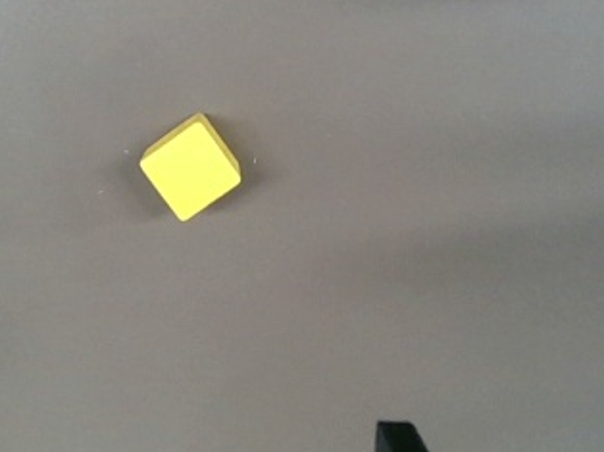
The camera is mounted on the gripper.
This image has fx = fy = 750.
<question>how wide would u say the yellow block is
Tell me briefly.</question>
<answer>Around 5.2 centimeters across.</answer>
